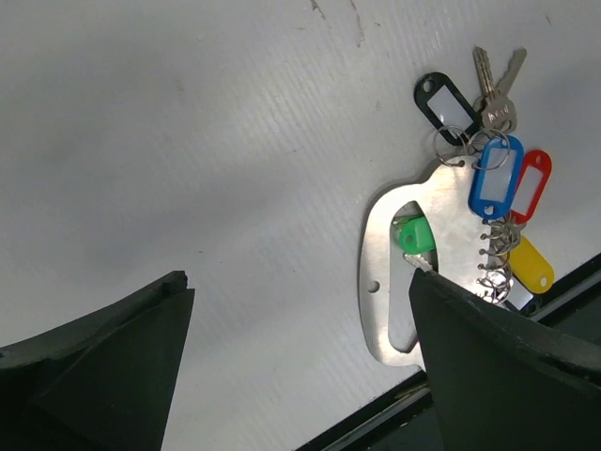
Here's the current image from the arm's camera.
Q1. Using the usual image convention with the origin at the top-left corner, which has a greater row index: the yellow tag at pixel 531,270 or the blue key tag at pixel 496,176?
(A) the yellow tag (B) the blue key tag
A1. (A)

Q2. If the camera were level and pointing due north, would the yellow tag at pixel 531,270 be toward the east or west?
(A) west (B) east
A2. (B)

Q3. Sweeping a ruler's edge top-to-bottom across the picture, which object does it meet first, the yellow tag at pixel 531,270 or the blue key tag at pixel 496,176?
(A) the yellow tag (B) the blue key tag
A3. (B)

